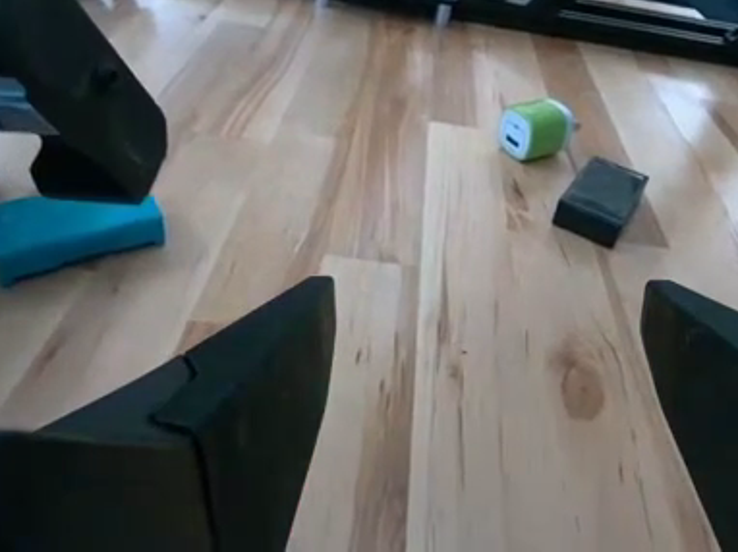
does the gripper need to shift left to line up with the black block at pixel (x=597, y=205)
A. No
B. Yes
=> A
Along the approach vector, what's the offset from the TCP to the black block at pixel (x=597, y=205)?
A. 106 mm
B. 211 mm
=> B
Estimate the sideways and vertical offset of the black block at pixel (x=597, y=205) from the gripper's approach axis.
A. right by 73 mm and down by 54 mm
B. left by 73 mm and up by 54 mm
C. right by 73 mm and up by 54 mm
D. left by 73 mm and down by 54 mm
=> A
